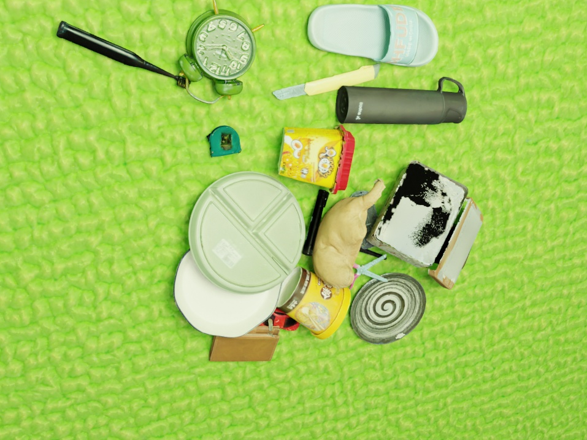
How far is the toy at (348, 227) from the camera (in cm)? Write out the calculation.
Edges: (378, 179), (341, 288)
True size ≈ 21.7 cm
Apparent size = √((378 − 341)² + (288 − 179)²) = 115 px
Focal length ≈ 560 px
Distance from the camera = focal length × true size ÷ apparent size = 560 × 21.7 ÷ 115 = 105.7 cm
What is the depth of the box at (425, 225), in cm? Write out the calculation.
Edges: (386, 203), (471, 250)
True size ≈ 19.2 cm
Apparent size = √((471 − 386)² + (250 − 203)²) = 97 px
Distance from the camera = focal length × true size ÷ apparent size = 560 × 19.2 ÷ 97 = 110.8 cm
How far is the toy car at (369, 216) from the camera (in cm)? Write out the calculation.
Edges: (360, 190), (371, 247)
True size ≈ 11.8 cm
Apparent size = √((371 − 360)² + (247 − 190)²) = 58 px
Distance from the camera = focal length × true size ÷ apparent size = 560 × 11.8 ÷ 58 = 113.9 cm
